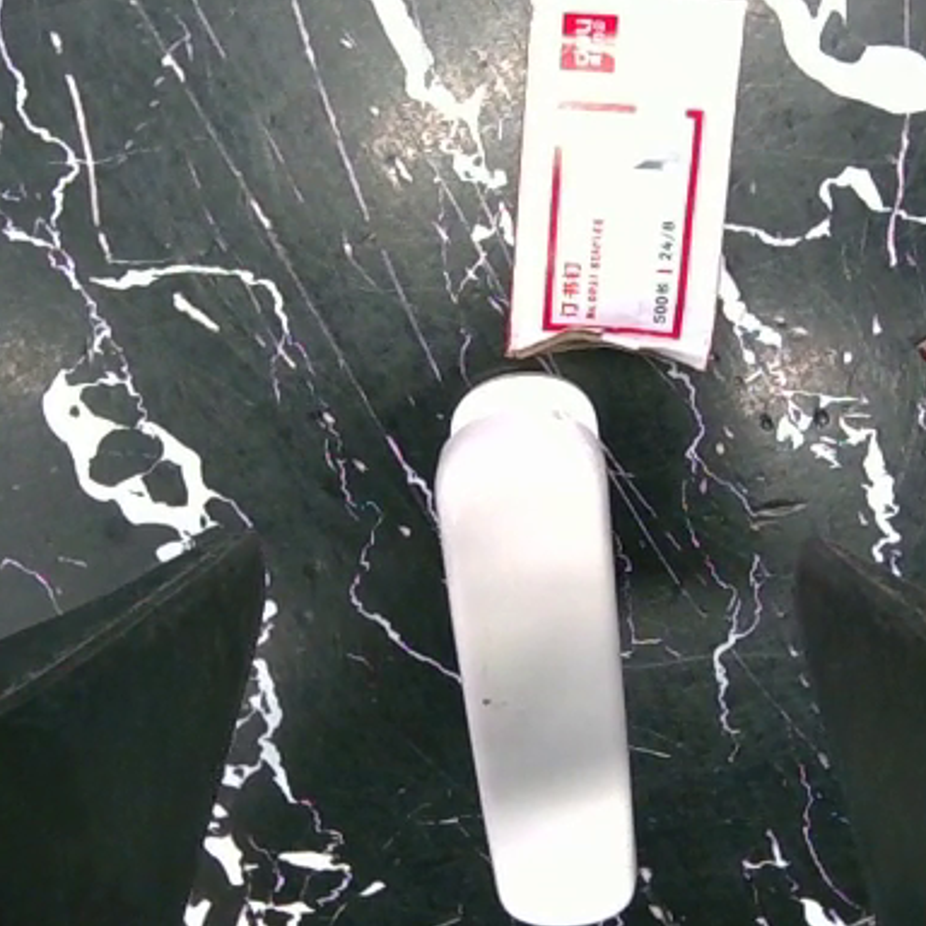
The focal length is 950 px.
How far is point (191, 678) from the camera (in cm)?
11.8
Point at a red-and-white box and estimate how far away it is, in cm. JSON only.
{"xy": [635, 71], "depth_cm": 17.0}
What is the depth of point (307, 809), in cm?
22.1
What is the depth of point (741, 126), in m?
0.183
